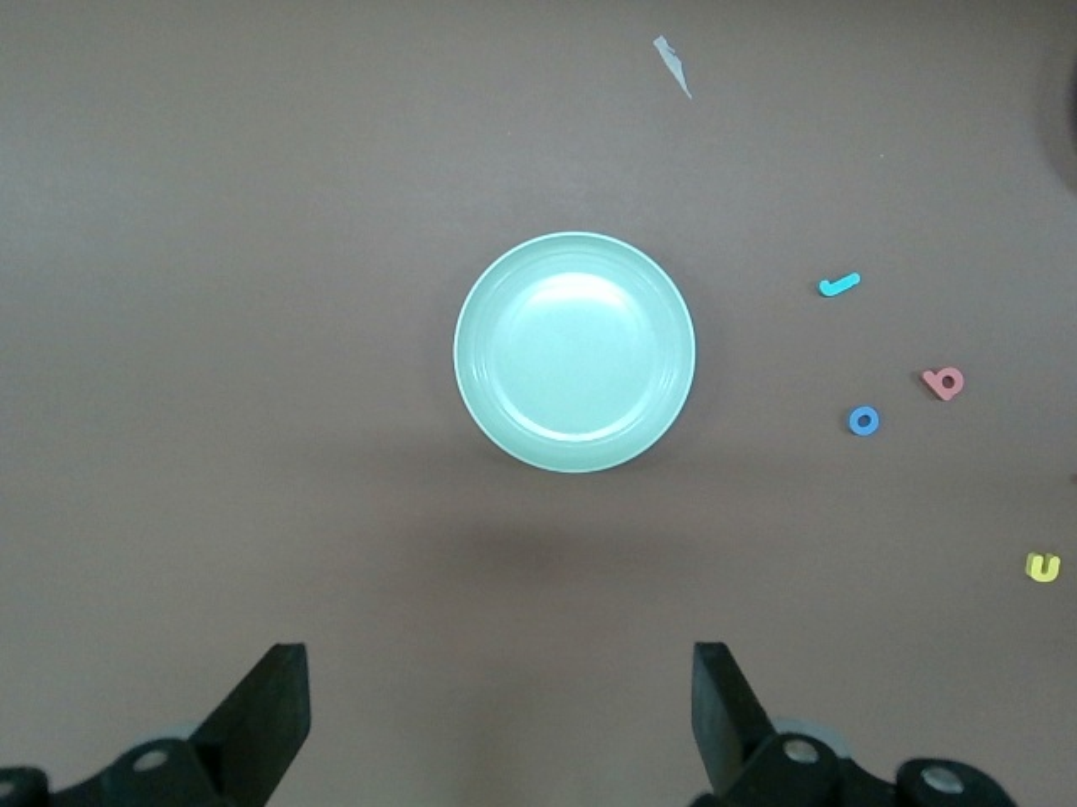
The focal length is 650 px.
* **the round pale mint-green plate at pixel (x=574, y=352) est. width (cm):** 20
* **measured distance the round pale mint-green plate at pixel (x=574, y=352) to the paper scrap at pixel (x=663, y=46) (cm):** 26
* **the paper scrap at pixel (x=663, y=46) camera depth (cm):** 52
